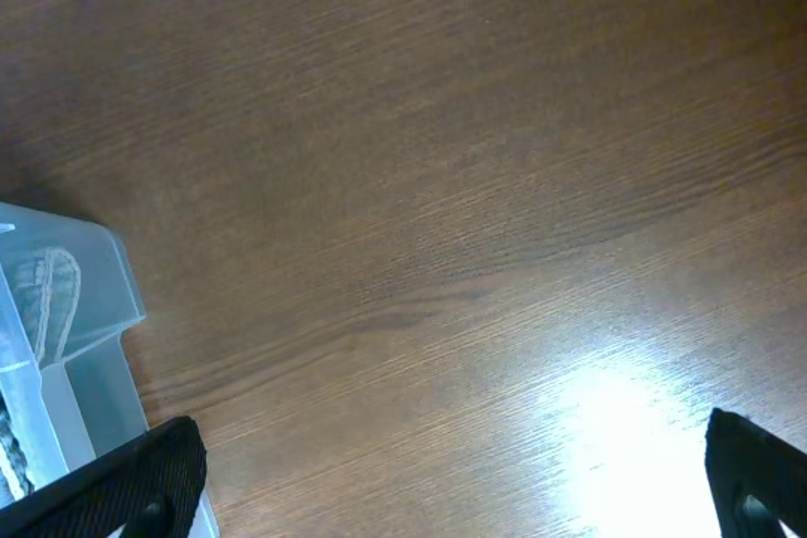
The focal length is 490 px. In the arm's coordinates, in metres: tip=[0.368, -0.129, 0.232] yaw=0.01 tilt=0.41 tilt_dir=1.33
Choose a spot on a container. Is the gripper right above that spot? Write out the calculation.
Container: at (72, 401)
Spot straight below the gripper: (400, 306)
Error right in the image ~ -0.146 m
Error up in the image ~ -0.028 m
Image right, in the arm's axes = (cos(yaw), sin(yaw)) = (cos(0.01), sin(0.01)) = (1.000, 0.010)
Image up, in the arm's axes = (-sin(yaw), cos(yaw)) = (-0.010, 1.000)
Move = error right * image right + error up * image up = -0.146 * (1.000, 0.010) + (-0.028) * (-0.010, 1.000) = (-0.146, -0.029) m
New position = tip + move = (0.368, -0.129) + (-0.146, -0.029) = (0.222, -0.158) m
Length of the move = sqrt((-0.146)**2 + (-0.029)**2) = 0.149 m
Lined up (within 0.02 m)? 0.149 >= 0.02, so no
